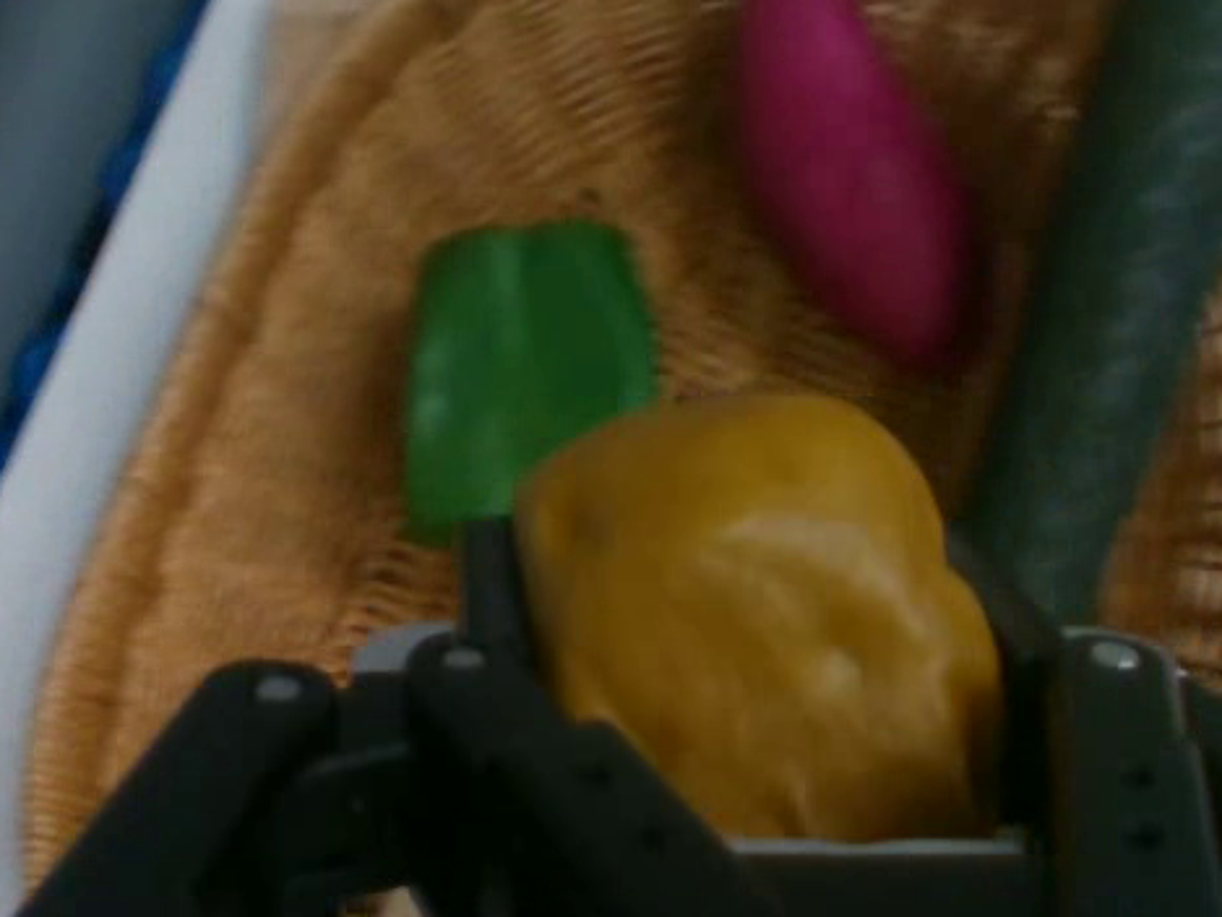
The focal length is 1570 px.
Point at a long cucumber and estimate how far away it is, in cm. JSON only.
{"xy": [1126, 238], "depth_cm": 32.1}
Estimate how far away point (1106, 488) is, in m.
0.330
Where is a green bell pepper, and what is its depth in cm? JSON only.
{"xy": [519, 366], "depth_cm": 35.8}
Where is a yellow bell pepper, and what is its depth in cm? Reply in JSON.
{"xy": [764, 610], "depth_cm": 14.0}
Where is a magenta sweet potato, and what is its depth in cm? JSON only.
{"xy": [848, 160], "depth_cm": 37.9}
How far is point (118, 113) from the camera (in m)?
0.723
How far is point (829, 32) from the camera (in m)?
0.385
